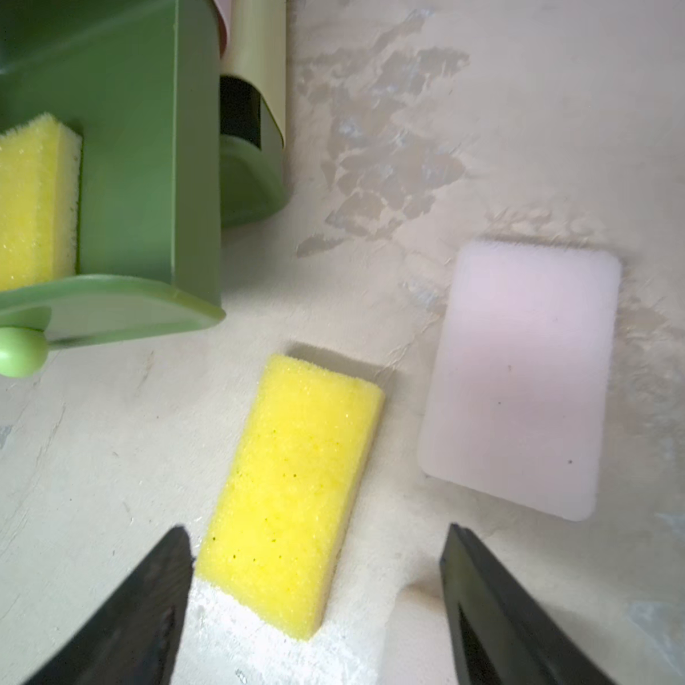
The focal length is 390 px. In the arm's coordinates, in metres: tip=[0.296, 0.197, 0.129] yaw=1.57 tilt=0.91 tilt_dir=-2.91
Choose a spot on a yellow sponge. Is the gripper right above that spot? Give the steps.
Yellow sponge: pixel (270, 548)
Going straight down, the gripper lands at: (385, 538)
Gap right in the picture ≈ -0.055 m
Gap up in the picture ≈ -0.004 m
Picture right, in the arm's axes = (cos(yaw), sin(yaw)) = (cos(1.57), sin(1.57)) = (0.001, 1.000)
Picture up, in the arm's axes = (-sin(yaw), cos(yaw)) = (-1.000, 0.001)
Move = gap right · picture right + gap up · picture up = -0.055 · (0.001, 1.000) + (-0.004) · (-1.000, 0.001) = (0.004, -0.055) m
Target = tip + move = (0.296, 0.197) + (0.004, -0.055) = (0.300, 0.142) m
Length of the move = √(0.004² + (-0.055)²) = 0.055 m
Lined up (within 0.02 m)? 0.055 ≥ 0.02, so no
